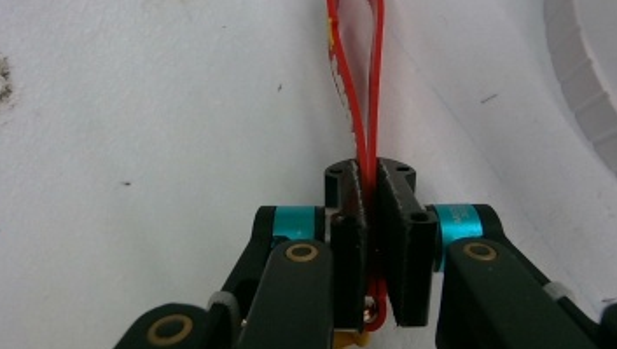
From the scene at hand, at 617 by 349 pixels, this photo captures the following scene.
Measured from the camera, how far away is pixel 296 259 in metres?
0.07

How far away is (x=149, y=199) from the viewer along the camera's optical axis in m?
0.12

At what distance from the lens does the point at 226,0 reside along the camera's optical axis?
5.22 inches

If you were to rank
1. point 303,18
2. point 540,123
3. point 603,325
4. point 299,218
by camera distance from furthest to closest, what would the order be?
point 303,18
point 540,123
point 299,218
point 603,325

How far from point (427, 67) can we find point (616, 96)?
5.0 centimetres

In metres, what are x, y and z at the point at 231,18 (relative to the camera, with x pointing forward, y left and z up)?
(0.131, 0.026, 0.053)

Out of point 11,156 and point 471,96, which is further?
point 11,156

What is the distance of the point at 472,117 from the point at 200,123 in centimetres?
8.4

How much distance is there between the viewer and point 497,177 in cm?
10.5

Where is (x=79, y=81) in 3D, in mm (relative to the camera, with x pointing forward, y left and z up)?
(136, 80, 33)

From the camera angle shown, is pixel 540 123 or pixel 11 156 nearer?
pixel 540 123

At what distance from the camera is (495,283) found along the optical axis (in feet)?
0.20

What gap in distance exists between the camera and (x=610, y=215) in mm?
98

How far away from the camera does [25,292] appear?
0.400 feet

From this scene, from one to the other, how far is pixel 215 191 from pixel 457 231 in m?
0.07

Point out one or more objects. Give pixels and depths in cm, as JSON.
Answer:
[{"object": "red strap", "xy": [362, 74], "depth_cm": 11.9}]

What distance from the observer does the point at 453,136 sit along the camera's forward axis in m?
0.11
